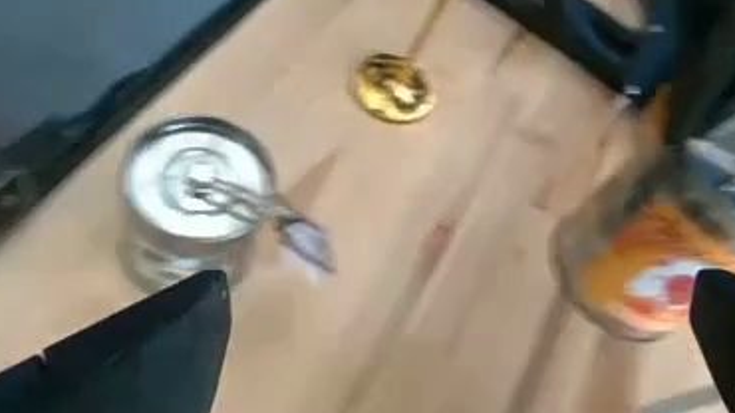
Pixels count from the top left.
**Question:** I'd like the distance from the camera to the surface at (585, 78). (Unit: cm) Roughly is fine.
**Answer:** 61 cm or so.

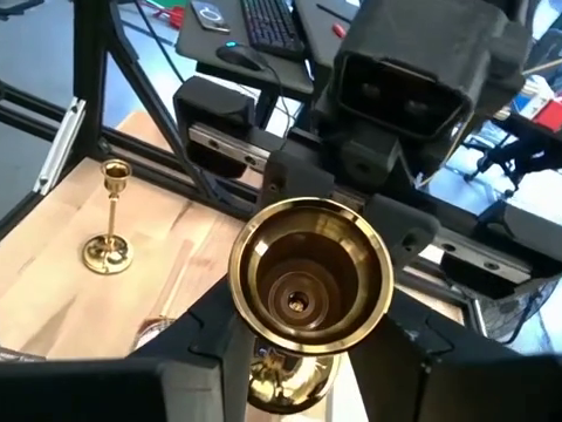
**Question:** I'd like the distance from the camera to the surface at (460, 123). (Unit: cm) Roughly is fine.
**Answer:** 14 cm or so.

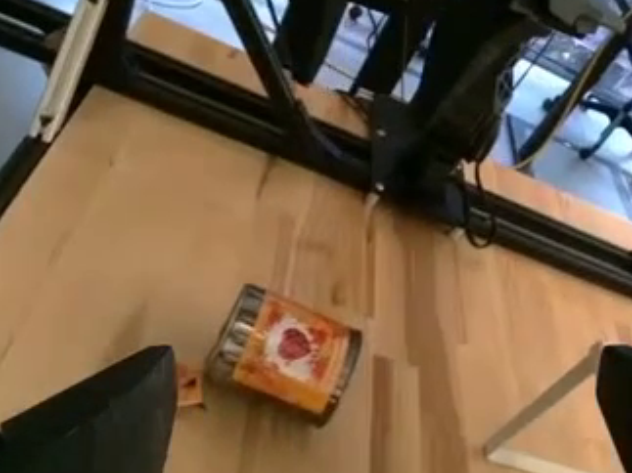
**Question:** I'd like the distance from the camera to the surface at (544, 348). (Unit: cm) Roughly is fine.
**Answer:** 64 cm or so.

